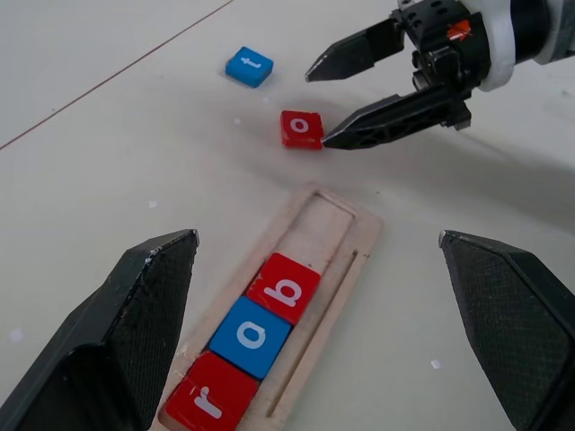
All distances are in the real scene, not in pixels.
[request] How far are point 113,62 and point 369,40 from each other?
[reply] 7.7 in
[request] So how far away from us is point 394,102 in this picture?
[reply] 7.8 in
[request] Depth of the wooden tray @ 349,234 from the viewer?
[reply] 8.9 in
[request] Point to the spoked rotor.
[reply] I don't see the spoked rotor anywhere in the frame.
